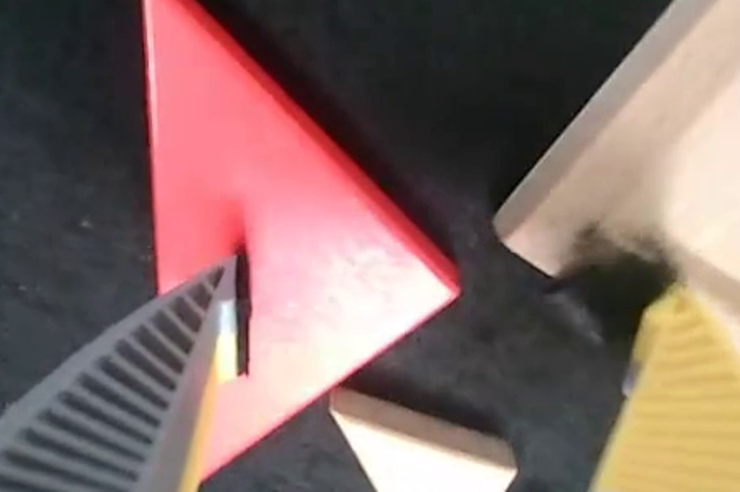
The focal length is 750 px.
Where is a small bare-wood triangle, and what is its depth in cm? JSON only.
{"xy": [431, 471], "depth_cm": 12.8}
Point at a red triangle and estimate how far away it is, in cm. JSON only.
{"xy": [284, 190], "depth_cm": 11.5}
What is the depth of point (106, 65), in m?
0.114
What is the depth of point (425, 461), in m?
0.127
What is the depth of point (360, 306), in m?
0.122
